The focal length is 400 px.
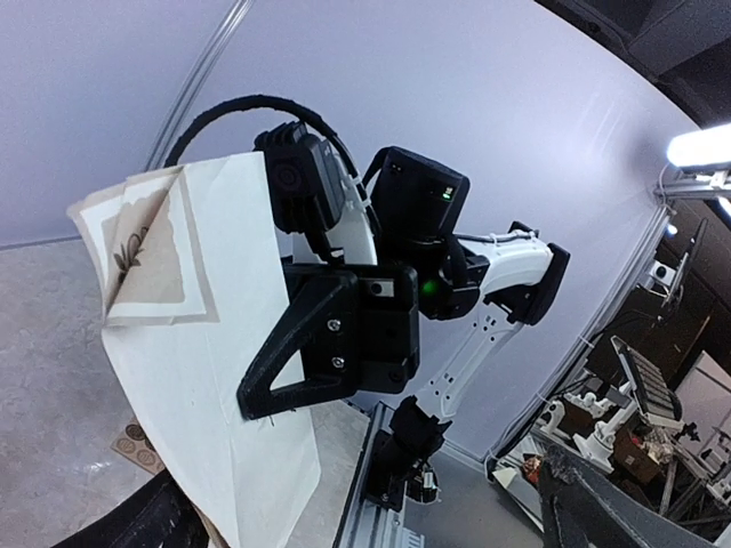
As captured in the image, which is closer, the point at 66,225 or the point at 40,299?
the point at 40,299

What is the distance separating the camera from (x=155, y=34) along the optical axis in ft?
1.983

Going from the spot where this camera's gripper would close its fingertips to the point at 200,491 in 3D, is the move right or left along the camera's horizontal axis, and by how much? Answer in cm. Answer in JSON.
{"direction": "left", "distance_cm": 4.6}

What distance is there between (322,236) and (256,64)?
29.79 inches

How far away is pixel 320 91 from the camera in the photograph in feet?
2.536

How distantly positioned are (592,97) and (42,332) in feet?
3.466

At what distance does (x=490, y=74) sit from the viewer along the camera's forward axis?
718 millimetres

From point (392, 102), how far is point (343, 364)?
2.244 ft

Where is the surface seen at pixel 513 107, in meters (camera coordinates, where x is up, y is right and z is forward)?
(0.332, 0.292, 0.722)

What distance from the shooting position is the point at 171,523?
2.91 inches

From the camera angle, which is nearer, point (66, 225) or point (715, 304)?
point (66, 225)

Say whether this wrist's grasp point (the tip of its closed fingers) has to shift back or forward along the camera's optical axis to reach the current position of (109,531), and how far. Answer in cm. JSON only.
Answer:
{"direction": "back", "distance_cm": 4.0}

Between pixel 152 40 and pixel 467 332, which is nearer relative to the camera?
pixel 467 332

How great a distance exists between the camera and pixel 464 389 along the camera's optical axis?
22.10 inches

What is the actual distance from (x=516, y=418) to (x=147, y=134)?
3.388ft

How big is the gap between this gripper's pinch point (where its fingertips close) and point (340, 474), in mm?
547

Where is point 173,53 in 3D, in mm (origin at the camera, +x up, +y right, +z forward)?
(460, -402, 684)

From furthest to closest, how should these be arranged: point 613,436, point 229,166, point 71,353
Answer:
point 613,436 → point 71,353 → point 229,166

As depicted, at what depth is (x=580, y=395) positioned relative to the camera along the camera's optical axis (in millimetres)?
1165

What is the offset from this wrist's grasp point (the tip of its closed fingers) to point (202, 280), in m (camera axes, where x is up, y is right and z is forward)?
(0.049, -0.050, 0.019)

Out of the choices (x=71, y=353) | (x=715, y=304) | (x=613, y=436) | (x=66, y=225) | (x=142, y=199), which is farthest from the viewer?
(x=715, y=304)

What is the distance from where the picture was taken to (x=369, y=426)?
749 millimetres

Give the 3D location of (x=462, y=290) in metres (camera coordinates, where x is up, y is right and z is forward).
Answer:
(-0.013, 0.078, 0.324)

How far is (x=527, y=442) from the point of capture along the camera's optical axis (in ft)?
3.366

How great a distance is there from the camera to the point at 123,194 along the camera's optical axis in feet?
0.264

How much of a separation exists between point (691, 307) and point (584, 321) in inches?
190.55

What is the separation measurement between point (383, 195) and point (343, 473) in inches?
18.68
